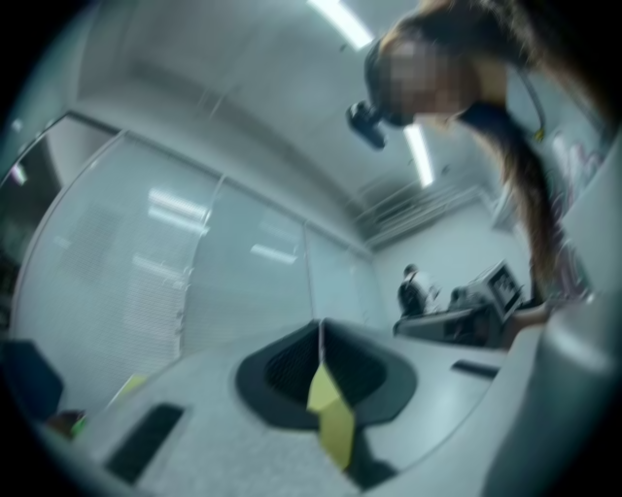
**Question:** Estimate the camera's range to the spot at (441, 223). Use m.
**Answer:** 2.53m.

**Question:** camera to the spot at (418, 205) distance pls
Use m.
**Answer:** 2.49m.

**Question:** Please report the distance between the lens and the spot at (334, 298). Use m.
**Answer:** 1.68m.

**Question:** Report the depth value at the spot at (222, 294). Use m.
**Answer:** 0.85m.

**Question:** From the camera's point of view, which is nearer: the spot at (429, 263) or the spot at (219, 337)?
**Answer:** The spot at (219, 337).

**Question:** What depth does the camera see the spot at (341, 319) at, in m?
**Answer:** 1.61m.

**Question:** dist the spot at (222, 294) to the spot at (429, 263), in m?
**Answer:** 3.32m.

